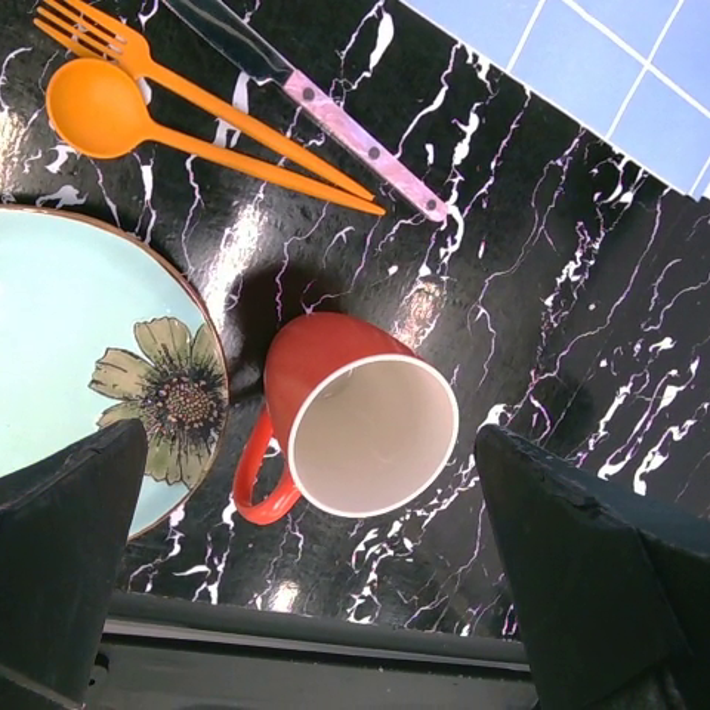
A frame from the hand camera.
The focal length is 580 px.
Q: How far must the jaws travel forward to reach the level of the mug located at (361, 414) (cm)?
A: 10.7 cm
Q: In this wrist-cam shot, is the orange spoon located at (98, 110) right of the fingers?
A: no
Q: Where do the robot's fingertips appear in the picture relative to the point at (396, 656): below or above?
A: above
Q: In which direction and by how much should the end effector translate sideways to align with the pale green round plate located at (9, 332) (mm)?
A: left by 155 mm
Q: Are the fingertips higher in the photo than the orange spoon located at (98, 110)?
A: no
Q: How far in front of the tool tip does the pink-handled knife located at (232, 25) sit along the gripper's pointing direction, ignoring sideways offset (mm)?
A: 215 mm
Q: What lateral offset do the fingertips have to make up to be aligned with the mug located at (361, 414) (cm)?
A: right by 2.5 cm
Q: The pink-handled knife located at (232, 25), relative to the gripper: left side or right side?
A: left
